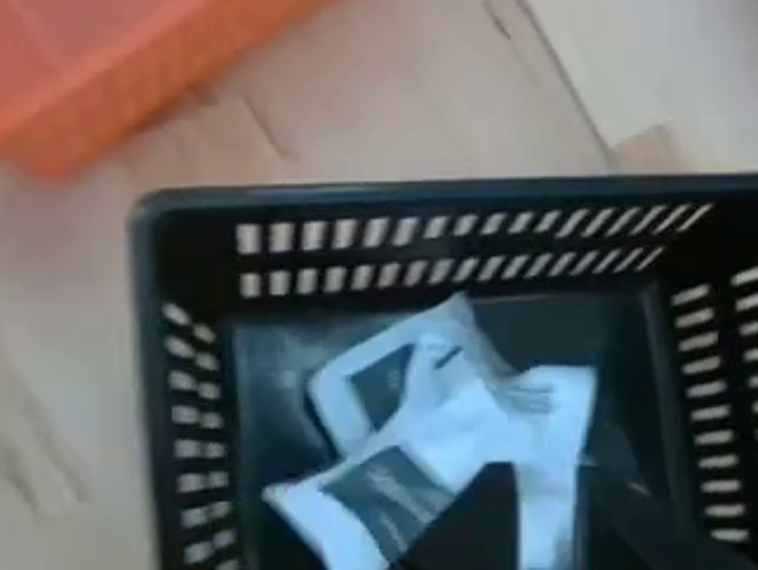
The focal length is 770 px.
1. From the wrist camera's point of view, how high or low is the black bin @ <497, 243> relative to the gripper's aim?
1.7cm up.
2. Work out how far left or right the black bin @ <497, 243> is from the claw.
0.7cm left.
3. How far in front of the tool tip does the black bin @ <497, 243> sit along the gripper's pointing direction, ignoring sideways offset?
9.2cm.
